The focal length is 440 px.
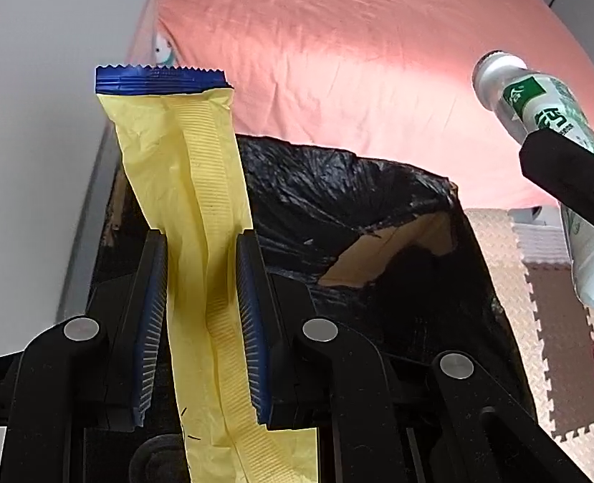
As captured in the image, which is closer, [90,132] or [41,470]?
[41,470]

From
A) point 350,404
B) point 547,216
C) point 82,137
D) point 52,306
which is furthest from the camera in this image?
point 547,216

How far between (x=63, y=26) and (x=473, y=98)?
93.2cm

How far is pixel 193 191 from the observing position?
4.61 inches

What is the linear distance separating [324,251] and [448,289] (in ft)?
0.508

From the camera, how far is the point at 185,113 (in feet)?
0.379

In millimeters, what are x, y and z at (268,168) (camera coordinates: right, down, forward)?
(-26, -67, 397)

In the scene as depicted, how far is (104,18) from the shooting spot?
11.62 inches

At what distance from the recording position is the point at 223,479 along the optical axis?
12.0 centimetres

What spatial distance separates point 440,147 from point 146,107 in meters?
1.055

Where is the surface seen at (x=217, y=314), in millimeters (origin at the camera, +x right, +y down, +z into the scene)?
(-21, 21, 121)

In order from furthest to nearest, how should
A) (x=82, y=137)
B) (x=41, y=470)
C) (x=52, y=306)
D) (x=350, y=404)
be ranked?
(x=82, y=137) > (x=52, y=306) > (x=350, y=404) > (x=41, y=470)

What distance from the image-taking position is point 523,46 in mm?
1120

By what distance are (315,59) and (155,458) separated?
775mm

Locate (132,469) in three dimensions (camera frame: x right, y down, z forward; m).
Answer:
(-0.135, 0.219, 0.351)

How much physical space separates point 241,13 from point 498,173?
834mm

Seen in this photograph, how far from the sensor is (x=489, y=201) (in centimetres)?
129.5

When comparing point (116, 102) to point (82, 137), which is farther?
point (82, 137)

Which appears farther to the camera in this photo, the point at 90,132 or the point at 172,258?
the point at 90,132

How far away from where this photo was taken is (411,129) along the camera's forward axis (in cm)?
100.9

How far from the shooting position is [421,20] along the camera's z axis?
1.024 m

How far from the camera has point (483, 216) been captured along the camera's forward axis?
53.45 inches

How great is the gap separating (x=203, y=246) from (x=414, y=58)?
37.20 inches
